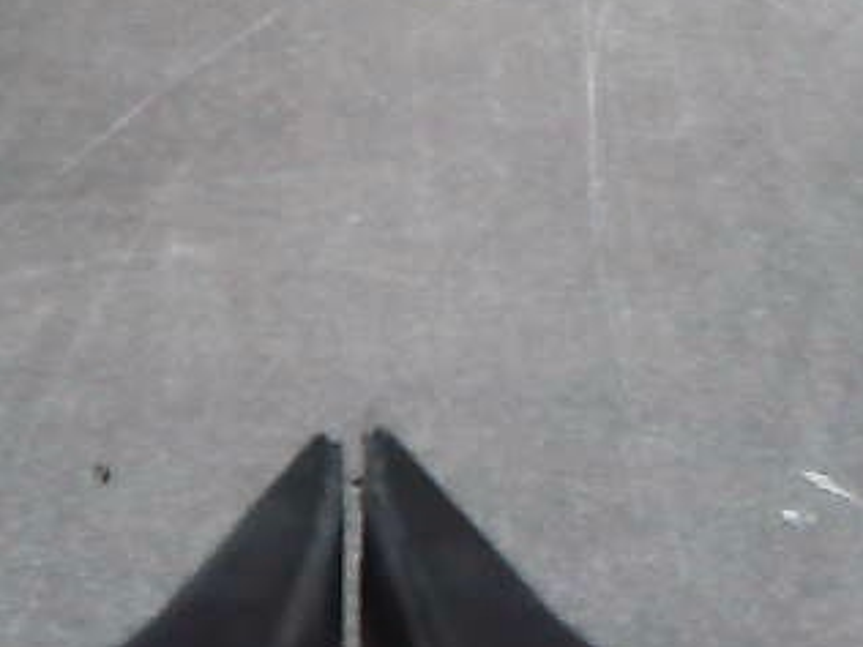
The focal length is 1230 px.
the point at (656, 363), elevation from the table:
0.0 centimeters
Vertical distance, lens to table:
20.2 centimeters
